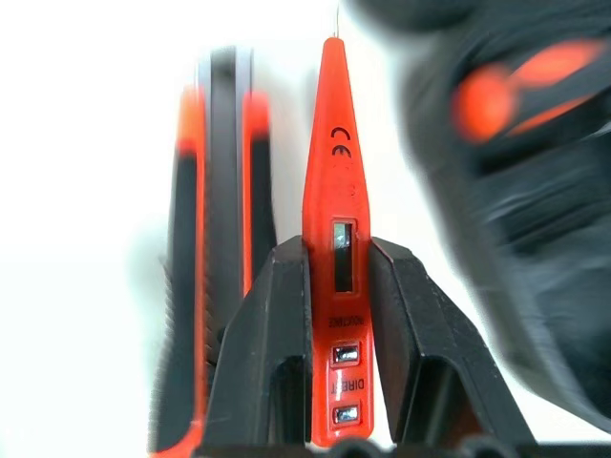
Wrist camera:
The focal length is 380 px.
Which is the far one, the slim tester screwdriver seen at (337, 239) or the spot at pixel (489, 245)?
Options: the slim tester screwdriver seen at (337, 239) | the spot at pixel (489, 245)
the spot at pixel (489, 245)

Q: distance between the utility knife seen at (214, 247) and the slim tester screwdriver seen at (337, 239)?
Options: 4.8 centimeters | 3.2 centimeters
4.8 centimeters

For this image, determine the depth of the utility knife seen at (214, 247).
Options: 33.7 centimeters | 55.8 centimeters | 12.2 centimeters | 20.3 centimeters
12.2 centimeters

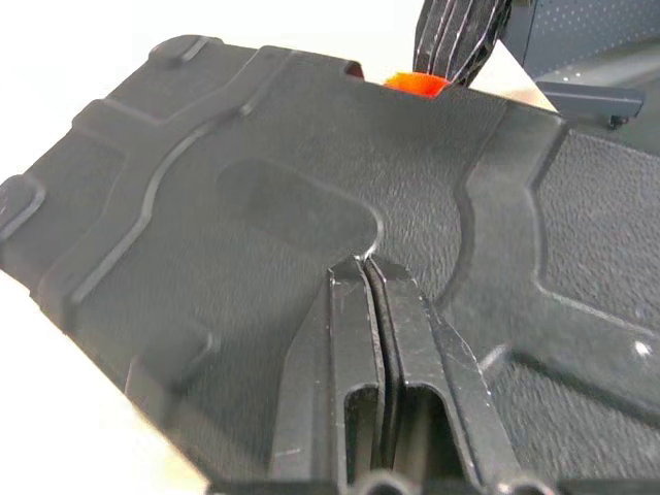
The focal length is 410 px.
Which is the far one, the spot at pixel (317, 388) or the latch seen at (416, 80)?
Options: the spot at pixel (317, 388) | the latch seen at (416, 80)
the latch seen at (416, 80)

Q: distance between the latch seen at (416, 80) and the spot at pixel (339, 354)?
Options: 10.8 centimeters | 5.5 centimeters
10.8 centimeters

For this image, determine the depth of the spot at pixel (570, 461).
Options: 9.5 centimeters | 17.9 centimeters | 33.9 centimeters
9.5 centimeters

